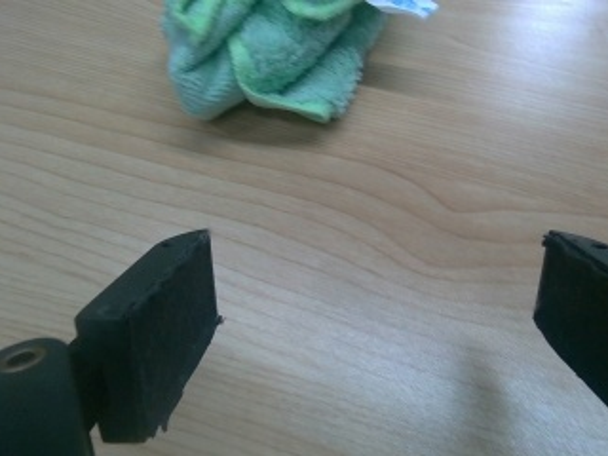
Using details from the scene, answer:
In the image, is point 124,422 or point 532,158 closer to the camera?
point 124,422

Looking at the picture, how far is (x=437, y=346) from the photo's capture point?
4.76 inches

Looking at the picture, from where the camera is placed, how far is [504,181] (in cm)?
15.2

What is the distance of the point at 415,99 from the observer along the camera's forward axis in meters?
0.182

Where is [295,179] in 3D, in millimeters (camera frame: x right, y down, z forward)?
(-3, -19, 163)

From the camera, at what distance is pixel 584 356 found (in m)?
0.077

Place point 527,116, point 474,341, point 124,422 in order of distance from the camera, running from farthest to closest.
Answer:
point 527,116 → point 474,341 → point 124,422

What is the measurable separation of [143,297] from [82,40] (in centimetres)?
22.1

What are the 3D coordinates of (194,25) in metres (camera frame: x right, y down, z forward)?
(-0.038, -0.071, 0.148)

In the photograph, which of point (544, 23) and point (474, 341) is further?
point (544, 23)

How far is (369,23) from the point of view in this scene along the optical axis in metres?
0.184

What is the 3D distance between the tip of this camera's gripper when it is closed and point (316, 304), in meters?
0.032

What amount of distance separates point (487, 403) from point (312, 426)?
49 mm

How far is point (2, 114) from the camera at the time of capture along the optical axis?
0.204 m

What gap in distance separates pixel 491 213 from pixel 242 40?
0.113 metres

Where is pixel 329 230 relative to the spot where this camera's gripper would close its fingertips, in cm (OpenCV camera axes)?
(-0.9, -0.5, 3.7)

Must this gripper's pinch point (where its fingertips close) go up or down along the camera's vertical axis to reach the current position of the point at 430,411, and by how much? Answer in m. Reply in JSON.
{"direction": "down", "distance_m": 0.044}

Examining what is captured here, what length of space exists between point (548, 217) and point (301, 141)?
10.0cm

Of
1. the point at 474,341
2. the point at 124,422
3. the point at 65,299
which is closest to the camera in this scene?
the point at 124,422

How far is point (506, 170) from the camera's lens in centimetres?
15.5

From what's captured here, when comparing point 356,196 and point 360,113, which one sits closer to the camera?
point 356,196

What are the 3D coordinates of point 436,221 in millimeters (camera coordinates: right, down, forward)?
(48, -2, 145)

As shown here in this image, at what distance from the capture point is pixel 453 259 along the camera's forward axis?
13.6 centimetres

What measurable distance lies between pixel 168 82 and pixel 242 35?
0.063 m

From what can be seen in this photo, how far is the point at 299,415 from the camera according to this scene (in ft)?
0.378

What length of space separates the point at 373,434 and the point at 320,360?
25 millimetres

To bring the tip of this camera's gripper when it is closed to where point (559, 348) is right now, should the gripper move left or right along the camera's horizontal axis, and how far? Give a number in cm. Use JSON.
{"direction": "right", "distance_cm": 3.7}
